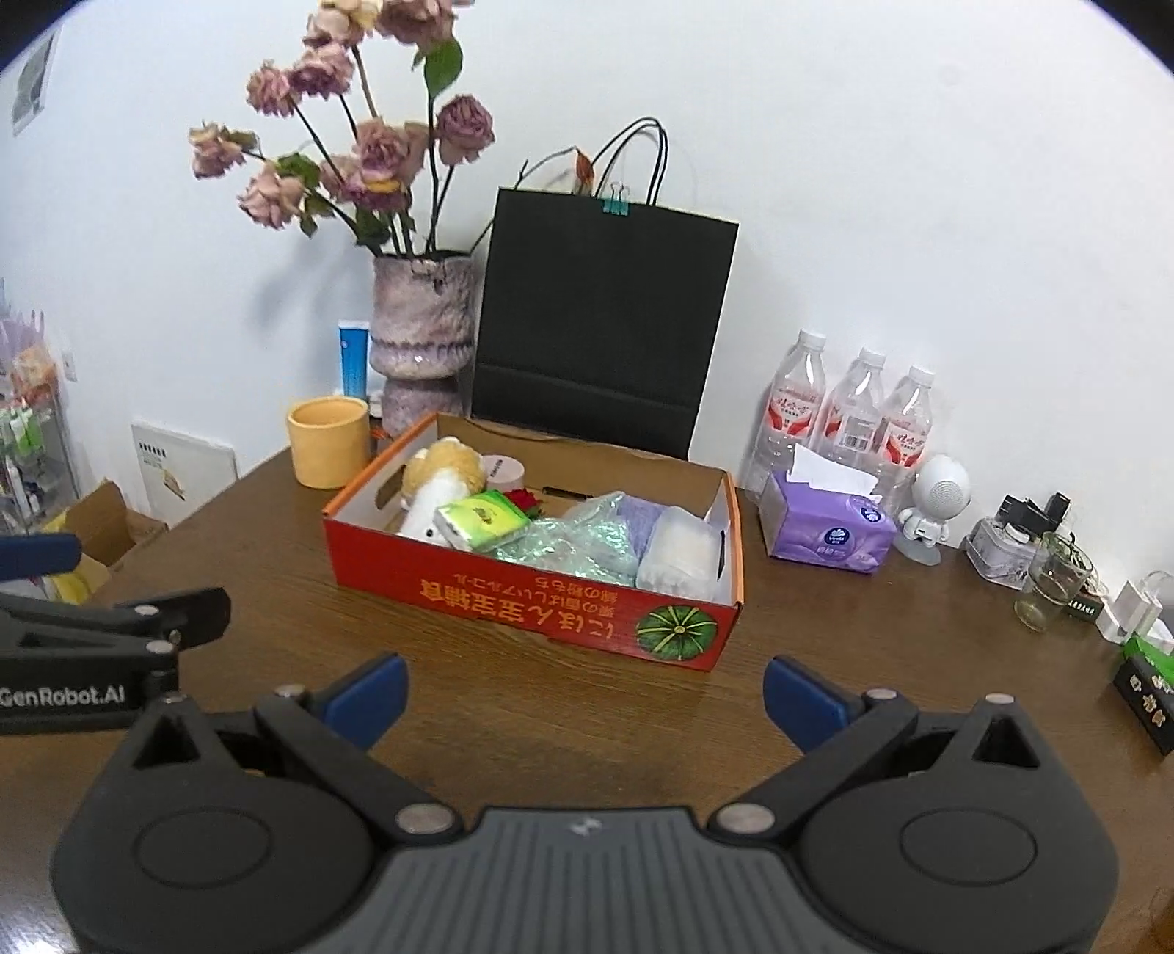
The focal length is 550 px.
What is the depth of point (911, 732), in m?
0.076
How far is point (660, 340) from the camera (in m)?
0.524
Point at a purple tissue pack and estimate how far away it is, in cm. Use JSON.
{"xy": [821, 528], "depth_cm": 53.6}
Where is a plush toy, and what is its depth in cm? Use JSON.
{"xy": [446, 472], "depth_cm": 45.9}
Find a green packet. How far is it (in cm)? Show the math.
Pixel: (483, 521)
Edge pixels: (442, 535), (520, 509)
Apparent span = √((520 − 442)² + (535 − 509)²) = 82 px
Real span ≈ 7.0 cm
Depth = focal length × real span / apparent span = 550 × 7.0 / 82 = 47.0 cm
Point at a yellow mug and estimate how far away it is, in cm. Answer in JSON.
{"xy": [328, 428], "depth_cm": 52.3}
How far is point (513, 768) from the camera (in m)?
0.320
